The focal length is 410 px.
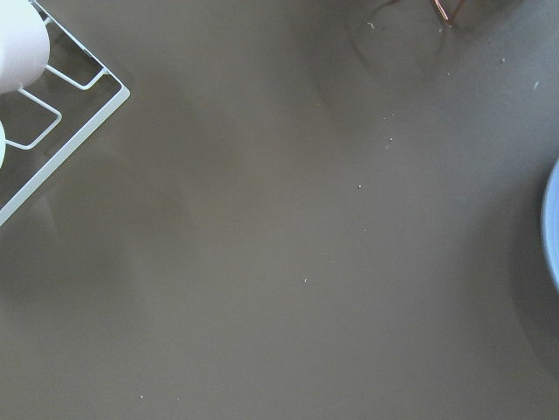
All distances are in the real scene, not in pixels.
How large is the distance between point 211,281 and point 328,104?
182 mm

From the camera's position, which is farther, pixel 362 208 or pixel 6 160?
pixel 6 160

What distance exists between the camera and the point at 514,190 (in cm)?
33.5

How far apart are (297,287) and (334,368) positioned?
0.070 m

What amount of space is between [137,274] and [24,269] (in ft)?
0.330

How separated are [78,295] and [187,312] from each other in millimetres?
95

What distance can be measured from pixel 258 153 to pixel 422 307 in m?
0.186

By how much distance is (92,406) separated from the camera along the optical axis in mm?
330

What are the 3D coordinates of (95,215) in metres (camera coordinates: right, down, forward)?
(-0.160, 0.003, 0.352)

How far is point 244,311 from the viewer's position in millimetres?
333

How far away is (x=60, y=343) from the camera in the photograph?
33.8cm

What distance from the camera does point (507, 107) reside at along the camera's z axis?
345 mm

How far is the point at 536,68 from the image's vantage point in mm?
348

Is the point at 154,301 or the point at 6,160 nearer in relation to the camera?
the point at 154,301

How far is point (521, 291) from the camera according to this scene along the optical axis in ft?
1.062

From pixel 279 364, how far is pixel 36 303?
21.2 cm

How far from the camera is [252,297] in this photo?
33.5 centimetres

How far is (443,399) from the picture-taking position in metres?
0.316

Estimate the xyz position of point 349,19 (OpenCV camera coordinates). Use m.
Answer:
(0.063, -0.172, 0.364)

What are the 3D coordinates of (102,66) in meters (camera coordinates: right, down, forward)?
(-0.161, -0.132, 0.368)
